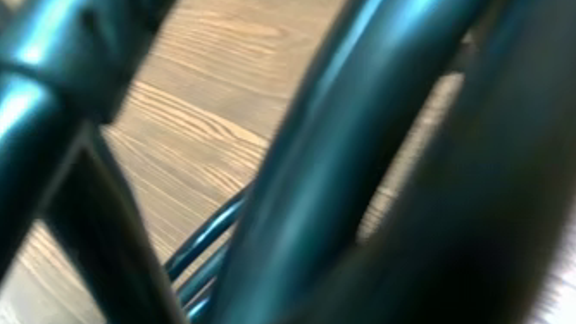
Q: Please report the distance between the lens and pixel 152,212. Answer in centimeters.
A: 54.2
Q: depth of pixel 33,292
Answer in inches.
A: 21.2
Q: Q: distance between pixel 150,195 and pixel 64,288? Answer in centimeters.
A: 12.5
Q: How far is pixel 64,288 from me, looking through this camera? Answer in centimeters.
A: 52.8
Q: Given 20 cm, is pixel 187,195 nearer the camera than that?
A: No.
